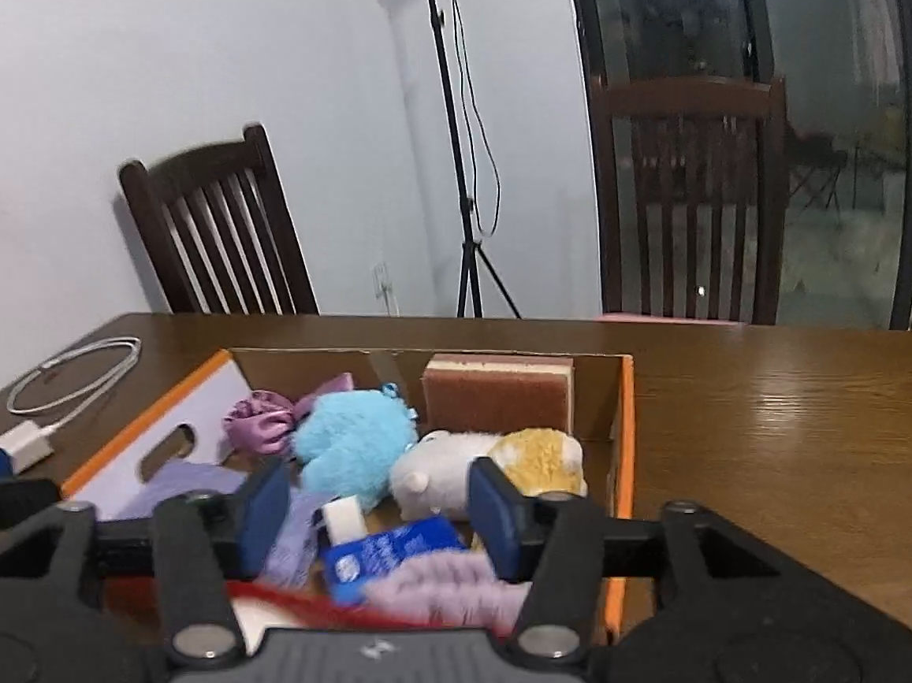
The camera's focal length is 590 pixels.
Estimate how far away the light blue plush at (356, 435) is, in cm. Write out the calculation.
Real span ≈ 7.7 cm
Edge pixels: (326, 491), (380, 391)
Span in pixels = √((380 - 326)² + (491 - 391)²) = 114 px
Depth = focal length · real span / span in pixels = 590 · 7.7 / 114 = 39.9 cm
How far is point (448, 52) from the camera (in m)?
1.653
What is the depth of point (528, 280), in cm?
194.9
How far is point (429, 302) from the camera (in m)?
2.051
